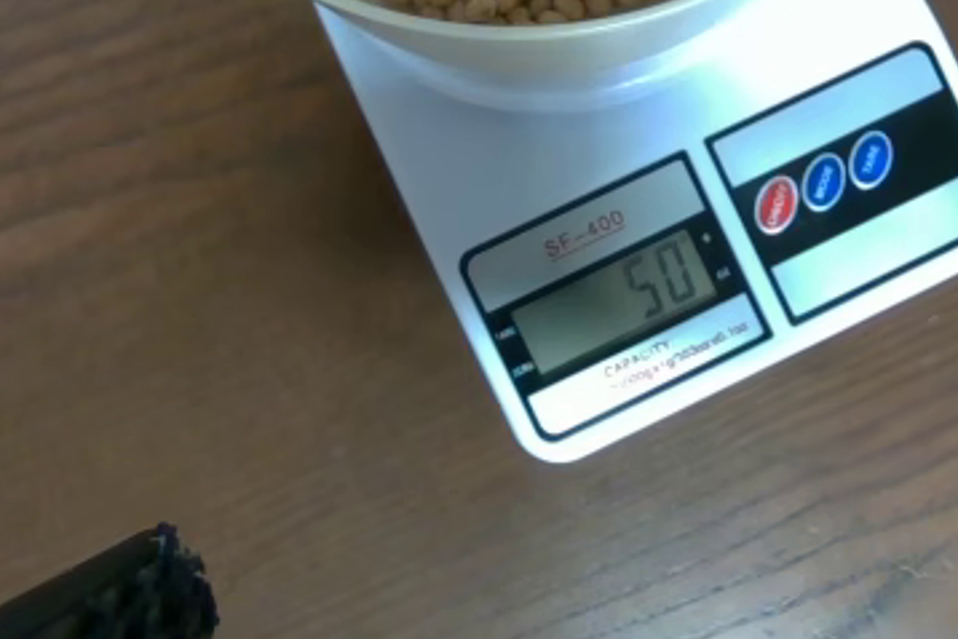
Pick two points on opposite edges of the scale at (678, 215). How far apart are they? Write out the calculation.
Physical span ≈ 15.0 cm
Edges: (427, 245), (929, 11)
Span in the image = sqrt((929 - 427)^2 + (245 - 11)^2) = 554 px
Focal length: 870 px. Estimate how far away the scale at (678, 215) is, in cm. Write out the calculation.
Distance = focal length * physical span / span in the image = 870 * 15.0 / 554 = 23.6 cm
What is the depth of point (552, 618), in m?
0.24
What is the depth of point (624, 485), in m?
0.24
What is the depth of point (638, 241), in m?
0.23
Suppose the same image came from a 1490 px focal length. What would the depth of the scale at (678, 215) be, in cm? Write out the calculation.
Distance = focal length * physical span / span in the image = 1490 * 15.0 / 554 = 40.3 cm
